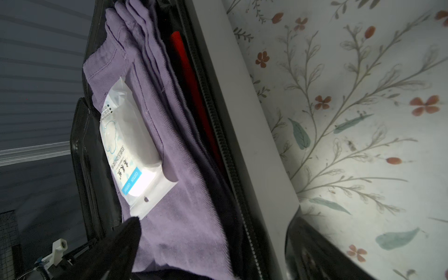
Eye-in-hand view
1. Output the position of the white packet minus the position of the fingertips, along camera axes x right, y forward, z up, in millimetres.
[-96, 93, 23]
